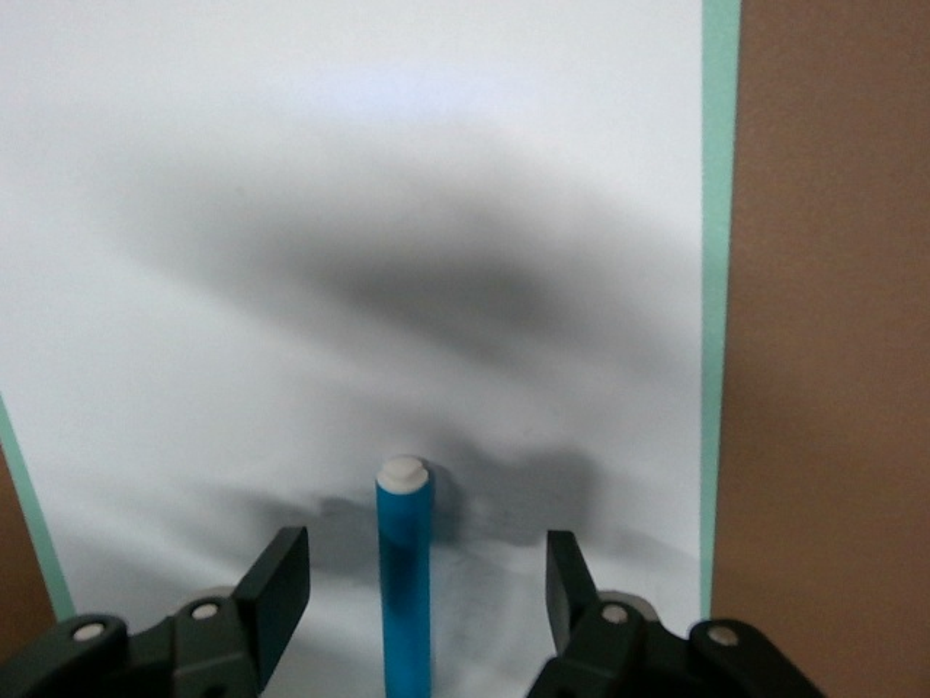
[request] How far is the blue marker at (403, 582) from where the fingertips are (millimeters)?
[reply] 16 mm
